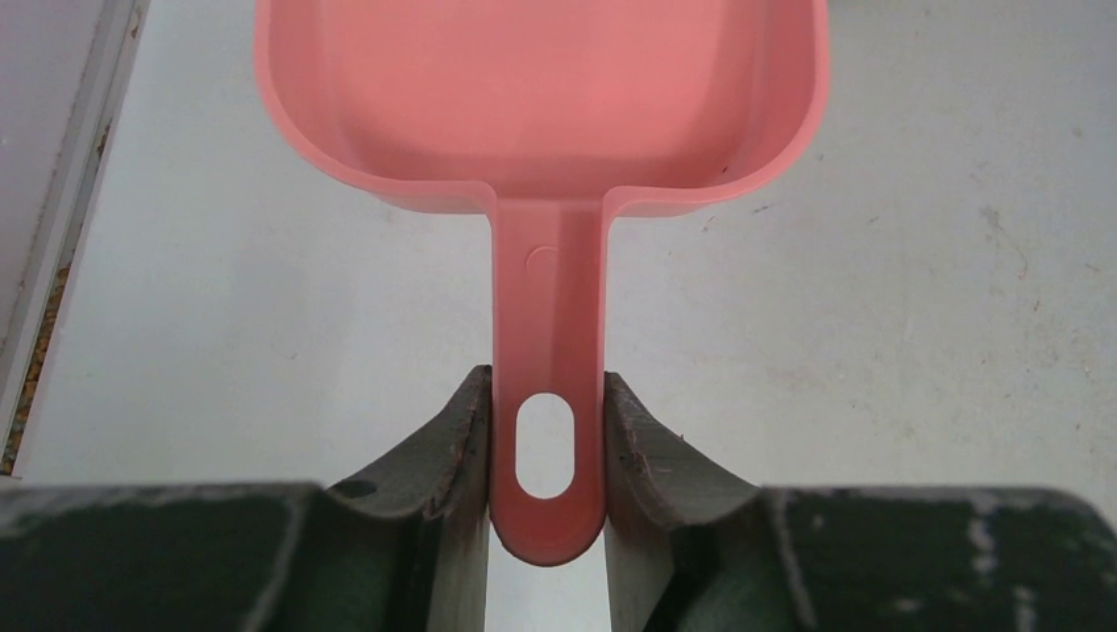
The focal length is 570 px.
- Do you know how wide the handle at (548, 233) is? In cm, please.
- 2.4 cm
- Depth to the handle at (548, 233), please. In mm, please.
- 127 mm
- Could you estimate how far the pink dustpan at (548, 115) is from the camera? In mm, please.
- 159 mm
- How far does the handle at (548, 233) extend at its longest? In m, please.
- 0.080 m
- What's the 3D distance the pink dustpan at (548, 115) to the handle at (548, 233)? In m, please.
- 0.050 m
